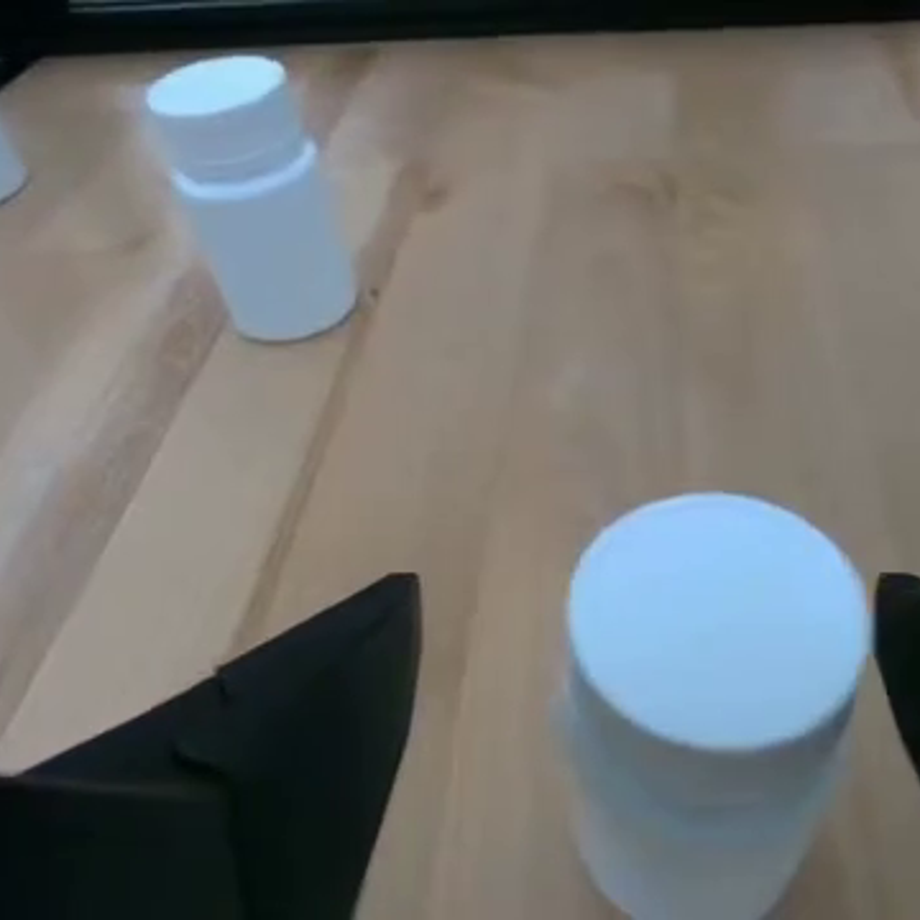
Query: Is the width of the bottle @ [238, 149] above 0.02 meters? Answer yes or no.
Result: Yes.
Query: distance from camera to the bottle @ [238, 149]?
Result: Around 0.205 meters.
